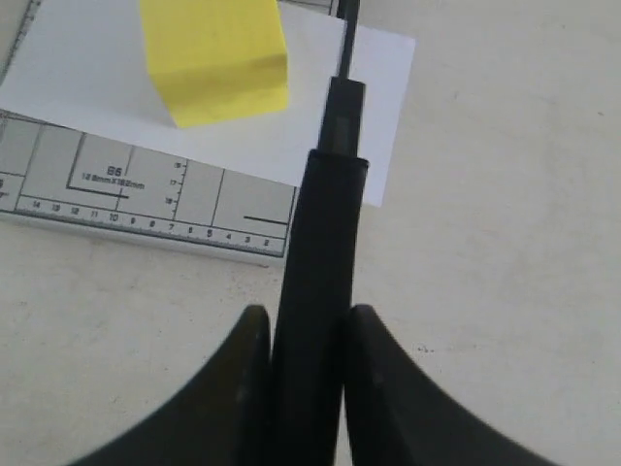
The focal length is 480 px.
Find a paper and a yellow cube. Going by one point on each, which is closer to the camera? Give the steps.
Paper: pixel (79, 77), depth ≈ 26.6 cm
Yellow cube: pixel (216, 52), depth ≈ 20.8 cm
Compare the depths: 20.8 < 26.6
Closer to the camera: yellow cube
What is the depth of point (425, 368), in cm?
27.5
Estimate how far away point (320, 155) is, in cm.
11.4
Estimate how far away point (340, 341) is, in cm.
10.5
